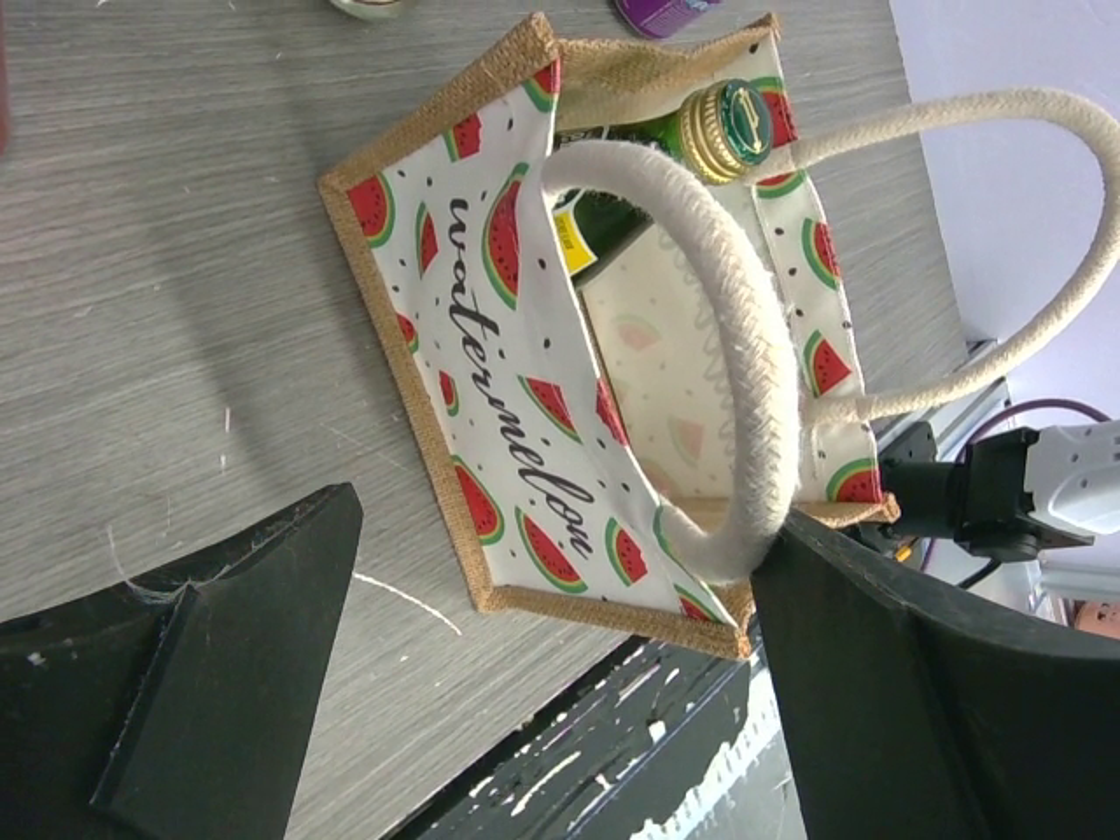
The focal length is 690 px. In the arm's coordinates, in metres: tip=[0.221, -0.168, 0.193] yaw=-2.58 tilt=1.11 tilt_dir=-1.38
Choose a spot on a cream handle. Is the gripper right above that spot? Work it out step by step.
Cream handle: at (735, 350)
Spot straight below the gripper: (299, 496)
Gap right in the picture ≈ -0.001 m
Gap up in the picture ≈ 0.024 m
Picture right, in the arm's axes = (cos(yaw), sin(yaw)) = (cos(-2.58), sin(-2.58)) = (-0.846, -0.533)
Picture up, in the arm's axes = (-sin(yaw), cos(yaw)) = (0.533, -0.846)
Move = gap right × picture right + gap up × picture up = -0.001 × (-0.846, -0.533) + 0.024 × (0.533, -0.846) = (0.014, -0.020) m
Goal = tip + move = (0.221, -0.168) + (0.014, -0.020) = (0.235, -0.188) m
Distance to move = √(0.014² + (-0.020)²) = 0.024 m
Lined up (within 0.02 m)? 0.024 ≥ 0.02, so no
